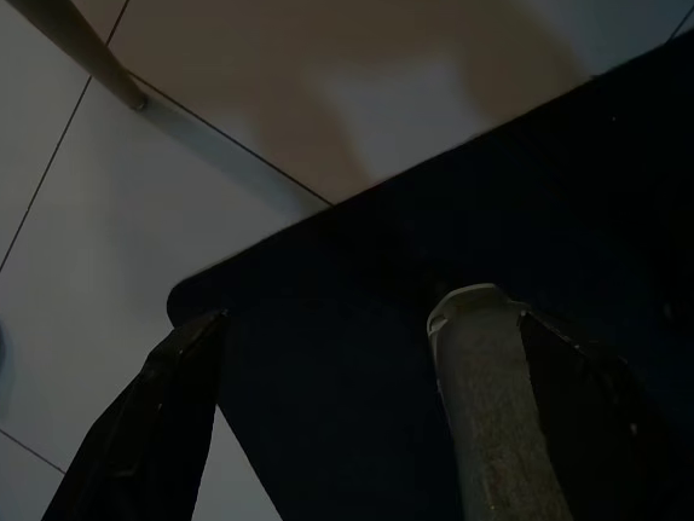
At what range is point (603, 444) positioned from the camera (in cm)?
7.6

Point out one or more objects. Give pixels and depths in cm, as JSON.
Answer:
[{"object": "tiled floor", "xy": [59, 221], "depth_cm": 55.9}]

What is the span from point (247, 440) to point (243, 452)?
0.057 feet

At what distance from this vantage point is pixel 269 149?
1.778 feet

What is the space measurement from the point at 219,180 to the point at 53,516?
512mm

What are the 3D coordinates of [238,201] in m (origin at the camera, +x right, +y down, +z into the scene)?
(-0.123, -0.067, 0.548)

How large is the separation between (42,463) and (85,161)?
0.384 m

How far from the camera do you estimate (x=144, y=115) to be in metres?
0.537

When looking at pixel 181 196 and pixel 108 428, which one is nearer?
pixel 108 428

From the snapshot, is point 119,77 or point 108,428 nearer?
point 108,428

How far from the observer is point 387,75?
52.4cm

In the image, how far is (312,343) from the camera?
1.878 ft

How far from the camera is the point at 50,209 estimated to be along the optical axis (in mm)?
558

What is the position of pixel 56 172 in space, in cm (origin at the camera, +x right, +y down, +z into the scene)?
(-33.9, -10.3, 55.2)

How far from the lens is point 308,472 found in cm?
59.1

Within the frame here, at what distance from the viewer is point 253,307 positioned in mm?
570

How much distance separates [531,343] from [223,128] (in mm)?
500
